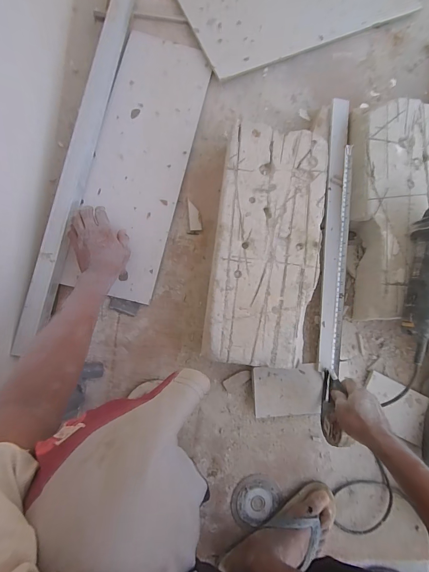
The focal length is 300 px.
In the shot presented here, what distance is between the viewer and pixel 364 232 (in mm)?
651

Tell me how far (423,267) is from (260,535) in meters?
0.58

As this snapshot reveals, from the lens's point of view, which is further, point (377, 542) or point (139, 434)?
point (377, 542)

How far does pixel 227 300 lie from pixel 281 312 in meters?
0.10

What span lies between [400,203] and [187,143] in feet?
1.51

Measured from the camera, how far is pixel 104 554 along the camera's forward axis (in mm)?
168

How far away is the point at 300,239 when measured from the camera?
1.827 feet

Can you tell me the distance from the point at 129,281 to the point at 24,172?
0.27 metres

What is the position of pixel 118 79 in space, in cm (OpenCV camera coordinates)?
(-20.5, -44.2, 63.4)

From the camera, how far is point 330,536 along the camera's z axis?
1.958 feet

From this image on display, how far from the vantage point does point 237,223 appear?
1.808 ft

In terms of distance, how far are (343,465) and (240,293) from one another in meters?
0.43

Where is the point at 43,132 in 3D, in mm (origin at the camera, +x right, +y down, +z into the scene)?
(-342, -308, 594)

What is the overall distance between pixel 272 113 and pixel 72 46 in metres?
0.47

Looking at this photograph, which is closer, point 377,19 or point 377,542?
point 377,542

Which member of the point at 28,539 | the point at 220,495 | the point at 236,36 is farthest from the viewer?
the point at 236,36

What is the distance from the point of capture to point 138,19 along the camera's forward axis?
0.65 m

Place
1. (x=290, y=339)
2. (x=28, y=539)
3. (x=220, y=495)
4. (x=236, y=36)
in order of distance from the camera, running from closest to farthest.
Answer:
(x=28, y=539)
(x=290, y=339)
(x=220, y=495)
(x=236, y=36)

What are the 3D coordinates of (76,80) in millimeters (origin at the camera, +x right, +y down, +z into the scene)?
(-311, -464, 669)

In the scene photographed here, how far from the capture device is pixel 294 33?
0.69m

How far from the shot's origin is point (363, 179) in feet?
1.97

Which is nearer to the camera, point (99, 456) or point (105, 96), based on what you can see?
point (99, 456)

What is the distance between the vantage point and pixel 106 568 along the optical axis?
0.17 m
